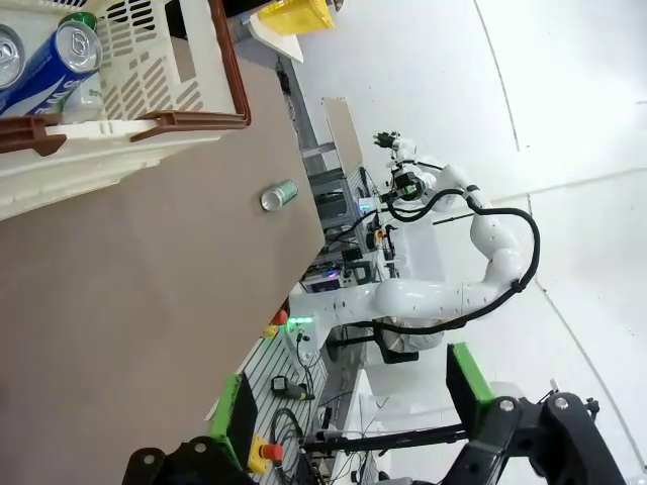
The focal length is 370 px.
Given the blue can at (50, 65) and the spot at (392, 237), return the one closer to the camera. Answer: the blue can at (50, 65)
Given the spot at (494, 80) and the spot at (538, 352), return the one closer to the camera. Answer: the spot at (538, 352)
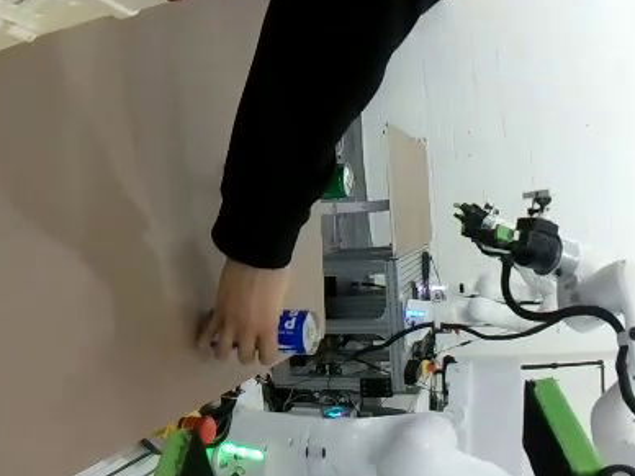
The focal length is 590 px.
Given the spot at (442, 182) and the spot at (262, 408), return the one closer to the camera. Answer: the spot at (262, 408)
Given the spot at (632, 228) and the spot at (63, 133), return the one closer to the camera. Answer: the spot at (63, 133)
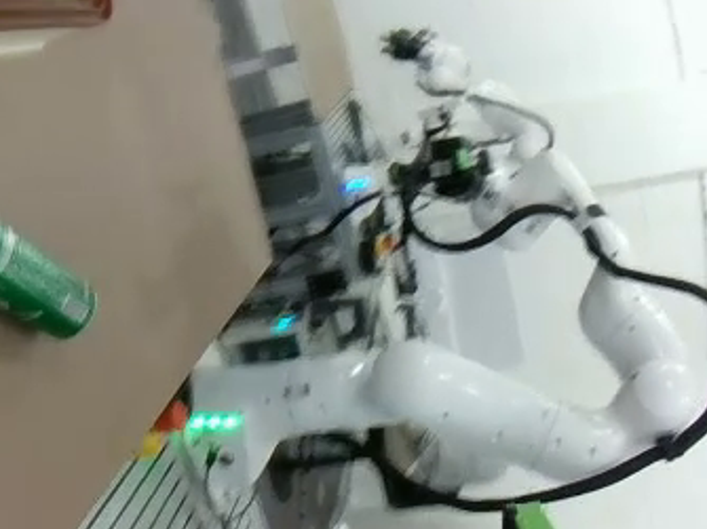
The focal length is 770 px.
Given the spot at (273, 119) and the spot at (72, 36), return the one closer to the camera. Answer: the spot at (72, 36)
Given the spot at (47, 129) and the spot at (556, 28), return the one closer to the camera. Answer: the spot at (47, 129)
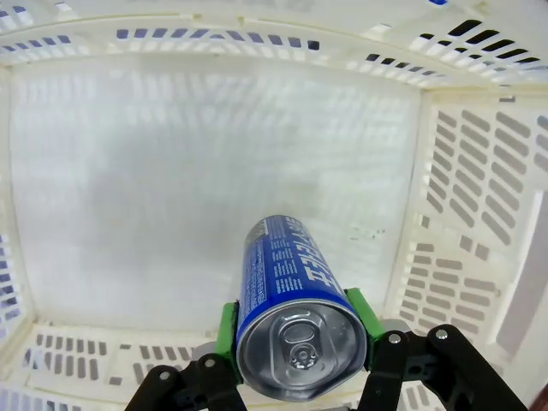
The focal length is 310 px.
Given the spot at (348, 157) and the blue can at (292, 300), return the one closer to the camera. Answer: the blue can at (292, 300)
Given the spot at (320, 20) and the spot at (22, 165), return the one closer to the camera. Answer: the spot at (320, 20)
